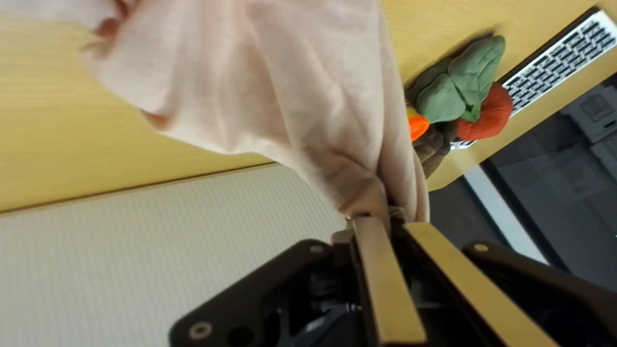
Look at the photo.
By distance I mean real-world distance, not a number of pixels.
The direct distance between the spot at pixel (155,298) and the spot at pixel (485,281) works out to 0.39 m.
In terms of distance to the camera, between the spot at pixel (495,22) and the spot at pixel (438,259) the larger belongs to the spot at pixel (495,22).
Seen from the camera, the spot at pixel (272,276) lies at a depth of 0.10 m.
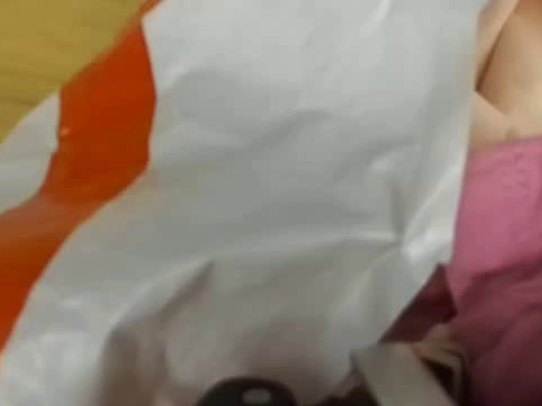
The direct distance between the spot at pixel (129,1) and the spot at pixel (317,348) works out to 0.16 m.
In terms of distance to the camera, between the spot at pixel (129,1) and the spot at pixel (157,247) the larger belongs to the spot at pixel (129,1).
Seen from the camera, the spot at pixel (388,293) lies at a depth of 0.13 m.
